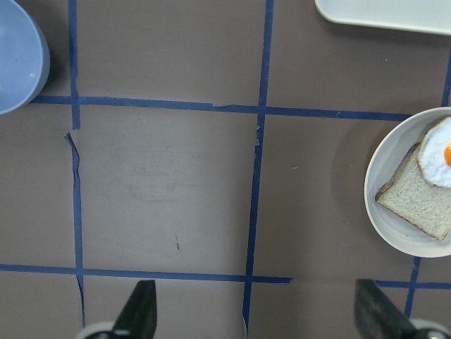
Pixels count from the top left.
Which way to the plate seen at [397, 231] from the tool tip, left or right?

right

How close are the fingertips to the bread seen at [420, 203], distance-wise?

~36.7 cm

I need the approach-axis distance from the fingertips to the plate seen at [397, 231].

~28.9 cm

